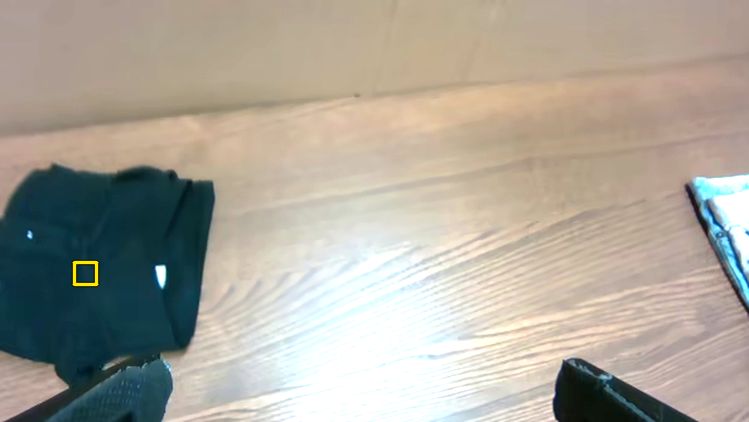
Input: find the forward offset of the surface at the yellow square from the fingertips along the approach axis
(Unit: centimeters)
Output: 26.9
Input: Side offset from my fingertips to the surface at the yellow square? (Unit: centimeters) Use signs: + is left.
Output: 27.5
